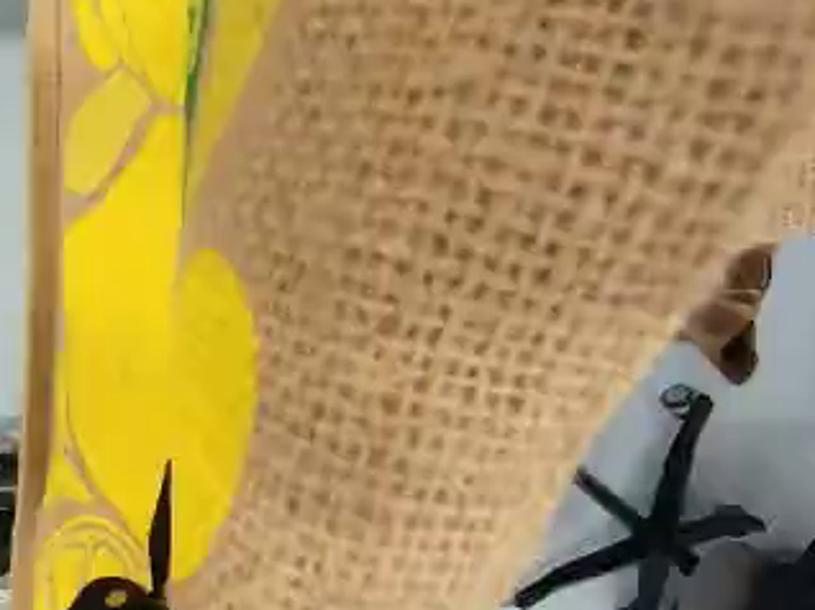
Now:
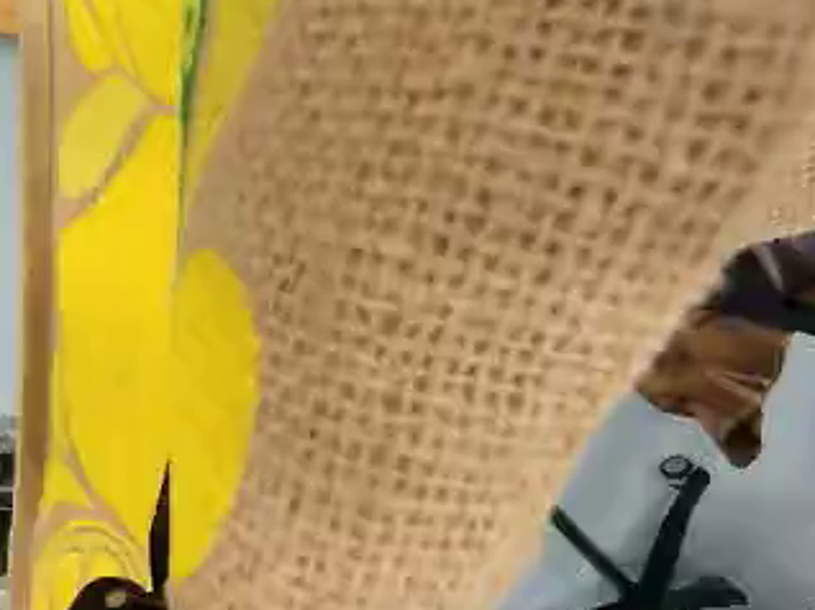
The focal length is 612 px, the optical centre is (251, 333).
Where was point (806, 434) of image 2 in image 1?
[807, 348]
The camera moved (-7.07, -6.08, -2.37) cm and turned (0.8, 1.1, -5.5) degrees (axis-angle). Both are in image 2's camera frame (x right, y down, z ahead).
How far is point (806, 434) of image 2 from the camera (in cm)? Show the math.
In image 1: (807, 348)
Lens distortion: too large to triangulate
Depth by eye: about 153.7 cm
